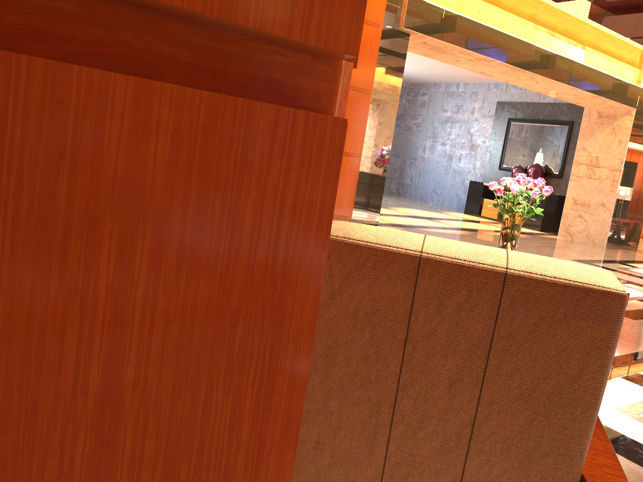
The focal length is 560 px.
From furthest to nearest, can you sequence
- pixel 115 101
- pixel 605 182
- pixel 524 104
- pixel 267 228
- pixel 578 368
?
pixel 524 104 → pixel 605 182 → pixel 578 368 → pixel 267 228 → pixel 115 101

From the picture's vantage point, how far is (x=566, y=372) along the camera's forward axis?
3.12ft

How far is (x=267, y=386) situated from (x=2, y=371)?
20 centimetres

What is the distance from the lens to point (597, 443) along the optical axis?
114cm

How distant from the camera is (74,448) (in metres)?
0.38

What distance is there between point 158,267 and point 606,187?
1207 centimetres

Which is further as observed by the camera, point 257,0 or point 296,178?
point 296,178

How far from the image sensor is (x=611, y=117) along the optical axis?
11.0 m

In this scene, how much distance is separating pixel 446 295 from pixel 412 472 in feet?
1.21

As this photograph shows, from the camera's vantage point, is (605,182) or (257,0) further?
(605,182)

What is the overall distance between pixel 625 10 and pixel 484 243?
3766 mm

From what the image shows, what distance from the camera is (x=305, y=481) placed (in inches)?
44.7

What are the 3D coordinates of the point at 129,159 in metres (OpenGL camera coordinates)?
(-0.13, 0.04, -0.36)

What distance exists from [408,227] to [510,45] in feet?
10.6

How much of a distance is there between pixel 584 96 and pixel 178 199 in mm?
11049

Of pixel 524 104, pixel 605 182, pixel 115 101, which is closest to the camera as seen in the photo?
pixel 115 101

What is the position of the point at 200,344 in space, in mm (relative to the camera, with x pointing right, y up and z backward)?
(-91, -95, -421)

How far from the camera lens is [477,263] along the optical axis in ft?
3.14

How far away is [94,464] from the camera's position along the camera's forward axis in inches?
15.4

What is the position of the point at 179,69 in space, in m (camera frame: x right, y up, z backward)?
(-0.10, 0.11, -0.40)

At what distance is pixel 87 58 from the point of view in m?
0.36

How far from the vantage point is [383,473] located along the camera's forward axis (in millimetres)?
1085

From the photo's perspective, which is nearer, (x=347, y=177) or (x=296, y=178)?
(x=296, y=178)
